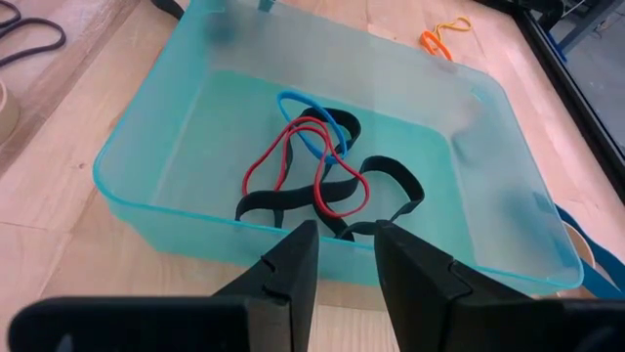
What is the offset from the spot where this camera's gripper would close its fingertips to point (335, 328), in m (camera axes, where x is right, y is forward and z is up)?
(0.002, 0.074, -0.068)

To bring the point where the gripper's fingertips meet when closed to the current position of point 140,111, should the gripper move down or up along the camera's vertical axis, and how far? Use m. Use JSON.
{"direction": "up", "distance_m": 0.052}

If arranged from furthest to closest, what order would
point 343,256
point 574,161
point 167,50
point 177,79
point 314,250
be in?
point 574,161
point 177,79
point 167,50
point 343,256
point 314,250

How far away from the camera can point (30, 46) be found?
229 mm

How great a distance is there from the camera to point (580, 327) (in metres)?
0.036

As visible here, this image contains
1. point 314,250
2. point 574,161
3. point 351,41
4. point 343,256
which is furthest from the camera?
point 574,161

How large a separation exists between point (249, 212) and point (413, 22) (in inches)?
14.99

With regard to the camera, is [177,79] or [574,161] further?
[574,161]

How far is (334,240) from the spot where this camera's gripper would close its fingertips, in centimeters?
3.3

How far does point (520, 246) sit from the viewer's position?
0.219 meters

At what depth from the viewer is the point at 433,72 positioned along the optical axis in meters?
0.273

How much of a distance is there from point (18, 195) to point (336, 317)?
0.625ft

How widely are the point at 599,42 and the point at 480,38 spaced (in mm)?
4049

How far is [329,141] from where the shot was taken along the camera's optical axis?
0.224 m

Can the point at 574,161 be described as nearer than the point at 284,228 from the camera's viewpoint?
No

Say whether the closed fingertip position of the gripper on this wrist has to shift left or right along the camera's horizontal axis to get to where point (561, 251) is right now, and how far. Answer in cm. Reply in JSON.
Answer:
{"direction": "right", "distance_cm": 13.6}

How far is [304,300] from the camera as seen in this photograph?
0.074m

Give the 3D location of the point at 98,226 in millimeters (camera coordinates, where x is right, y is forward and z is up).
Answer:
(-121, 176, -27)

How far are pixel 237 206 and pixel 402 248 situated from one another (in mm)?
126

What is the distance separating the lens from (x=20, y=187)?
17.5 cm

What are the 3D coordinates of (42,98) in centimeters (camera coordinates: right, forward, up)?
(-18.1, 20.9, 5.3)

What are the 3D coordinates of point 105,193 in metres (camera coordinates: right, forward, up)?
(-0.081, 0.123, -0.006)

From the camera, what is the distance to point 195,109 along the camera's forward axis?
0.241 m

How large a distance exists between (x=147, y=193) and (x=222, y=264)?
2.53 inches

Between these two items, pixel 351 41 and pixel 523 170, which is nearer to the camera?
pixel 523 170

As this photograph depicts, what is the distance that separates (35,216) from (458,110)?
1.071 ft

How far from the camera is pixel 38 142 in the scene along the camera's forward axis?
0.630 feet
